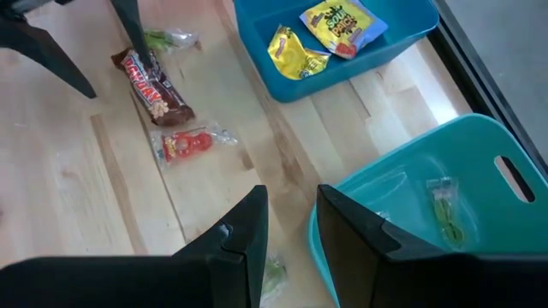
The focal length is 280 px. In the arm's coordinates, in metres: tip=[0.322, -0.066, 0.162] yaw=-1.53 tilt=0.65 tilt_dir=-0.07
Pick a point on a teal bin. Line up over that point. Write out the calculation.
Teal bin: pixel (503, 222)
Where the gripper would land: (269, 221)
Offset right in the picture: about 0.223 m
Offset up in the picture: about -0.001 m
Picture right, in the arm's axes = (cos(yaw), sin(yaw)) = (cos(-1.53), sin(-1.53)) = (0.041, -0.999)
Picture up, in the arm's axes = (-sin(yaw), cos(yaw)) = (0.999, 0.041)
Move = offset right * picture right + offset up * picture up = 0.223 * (0.041, -0.999) + (-0.001) * (0.999, 0.041) = (0.008, -0.223) m
Target = tip + move = (0.322, -0.066) + (0.008, -0.223) = (0.330, -0.289) m
Distance to move = sqrt(0.008^2 + (-0.223)^2) = 0.223 m
Lined up already (within 0.02 m)? 0.223 >= 0.02, so no
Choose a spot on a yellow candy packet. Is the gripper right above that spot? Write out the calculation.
Yellow candy packet: pixel (300, 62)
Where the gripper would land: (269, 221)
Offset right in the picture: about 0.030 m
Offset up in the picture: about 0.163 m
Picture right, in the arm's axes = (cos(yaw), sin(yaw)) = (cos(-1.53), sin(-1.53)) = (0.041, -0.999)
Picture up, in the arm's axes = (-sin(yaw), cos(yaw)) = (0.999, 0.041)
Move = offset right * picture right + offset up * picture up = 0.030 * (0.041, -0.999) + 0.163 * (0.999, 0.041) = (0.164, -0.023) m
Target = tip + move = (0.322, -0.066) + (0.164, -0.023) = (0.486, -0.089) m
Distance to move = sqrt(0.164^2 + (-0.023)^2) = 0.166 m
Lined up (within 0.02 m)? 0.166 >= 0.02, so no
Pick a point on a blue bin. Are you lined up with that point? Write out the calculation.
Blue bin: pixel (409, 16)
Where the gripper would land: (269, 221)
Offset right in the picture: about 0.150 m
Offset up in the picture: about 0.216 m
Picture right, in the arm's axes = (cos(yaw), sin(yaw)) = (cos(-1.53), sin(-1.53)) = (0.041, -0.999)
Picture up, in the arm's axes = (-sin(yaw), cos(yaw)) = (0.999, 0.041)
Move = offset right * picture right + offset up * picture up = 0.150 * (0.041, -0.999) + 0.216 * (0.999, 0.041) = (0.222, -0.141) m
Target = tip + move = (0.322, -0.066) + (0.222, -0.141) = (0.544, -0.207) m
Distance to move = sqrt(0.222^2 + (-0.141)^2) = 0.263 m
Lined up (within 0.02 m)? 0.263 >= 0.02, so no
